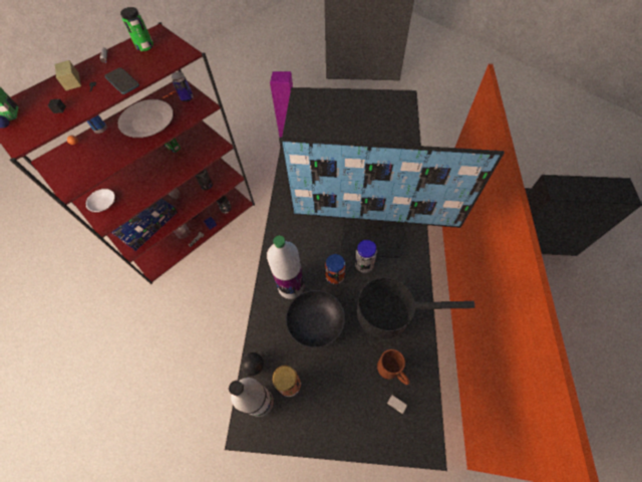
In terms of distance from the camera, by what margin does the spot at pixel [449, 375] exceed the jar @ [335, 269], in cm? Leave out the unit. 62.4
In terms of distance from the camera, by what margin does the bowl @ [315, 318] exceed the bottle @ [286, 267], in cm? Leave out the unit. 16.1
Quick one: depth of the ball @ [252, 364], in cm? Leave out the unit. 102.1
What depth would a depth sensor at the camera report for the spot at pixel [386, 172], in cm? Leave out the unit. 98.7
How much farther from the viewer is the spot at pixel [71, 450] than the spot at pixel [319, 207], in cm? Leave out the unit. 46.0
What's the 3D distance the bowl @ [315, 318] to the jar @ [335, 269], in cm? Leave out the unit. 17.4
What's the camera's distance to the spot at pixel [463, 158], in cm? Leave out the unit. 90.8
